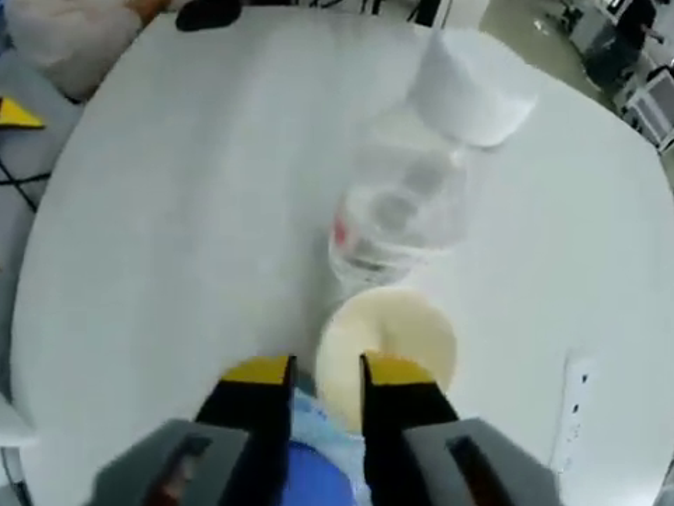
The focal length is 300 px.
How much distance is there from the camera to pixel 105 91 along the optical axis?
24.3cm

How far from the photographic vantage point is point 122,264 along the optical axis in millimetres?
197

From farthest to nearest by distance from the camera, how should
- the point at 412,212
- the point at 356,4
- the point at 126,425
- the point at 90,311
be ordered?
the point at 356,4, the point at 90,311, the point at 126,425, the point at 412,212

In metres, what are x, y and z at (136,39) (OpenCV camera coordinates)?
(-0.301, -0.313, 0.275)

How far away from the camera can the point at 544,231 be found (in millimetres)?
252

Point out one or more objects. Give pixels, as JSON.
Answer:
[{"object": "clear bottle", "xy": [416, 187]}, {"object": "cream cup", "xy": [391, 337]}]

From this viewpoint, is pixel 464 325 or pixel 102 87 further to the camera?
pixel 102 87

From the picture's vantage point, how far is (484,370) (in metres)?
0.207

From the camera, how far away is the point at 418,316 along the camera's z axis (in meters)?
0.143

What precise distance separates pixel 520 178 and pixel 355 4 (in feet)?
5.176

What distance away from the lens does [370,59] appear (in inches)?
11.46

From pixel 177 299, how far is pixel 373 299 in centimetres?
14.8

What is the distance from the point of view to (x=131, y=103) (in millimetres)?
241

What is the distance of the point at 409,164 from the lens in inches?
3.45

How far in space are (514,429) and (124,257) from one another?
0.371 metres

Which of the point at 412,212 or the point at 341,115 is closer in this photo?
the point at 412,212

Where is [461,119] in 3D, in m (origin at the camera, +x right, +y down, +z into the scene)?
(0.030, -0.031, 0.061)

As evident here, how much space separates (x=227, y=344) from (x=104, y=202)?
0.177 m
